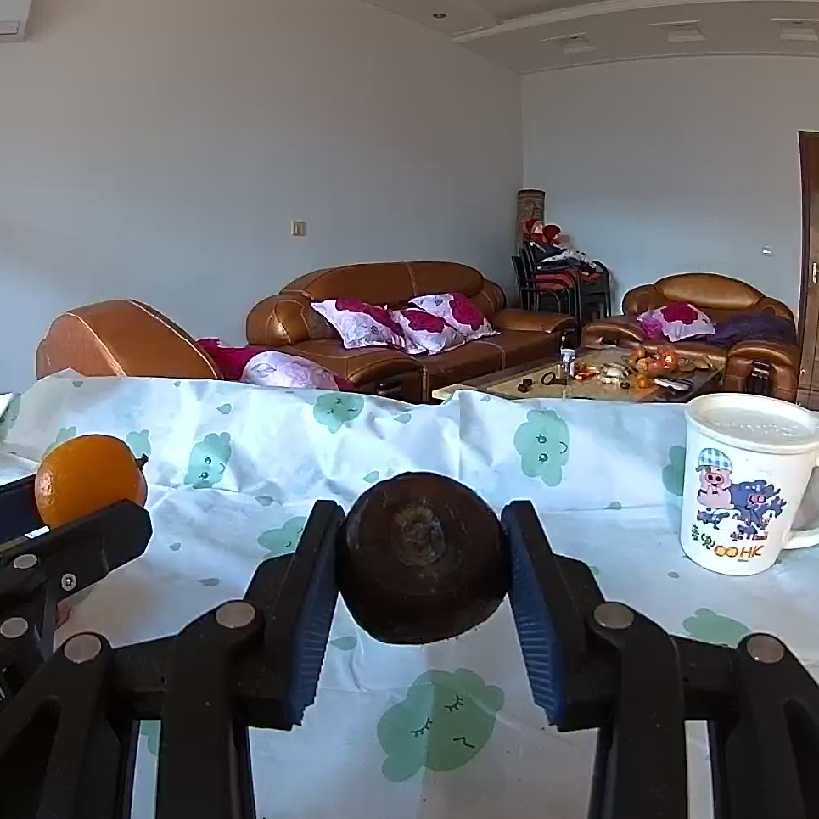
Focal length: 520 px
Width-wise, the dark brown round fruit comes in at 3.5 cm.
As for the white cartoon mug and the dark brown round fruit, the farther away is the white cartoon mug.
Straight-line distance, the white cartoon mug at [748, 485] to the dark brown round fruit at [423, 557]: 23.9 cm.
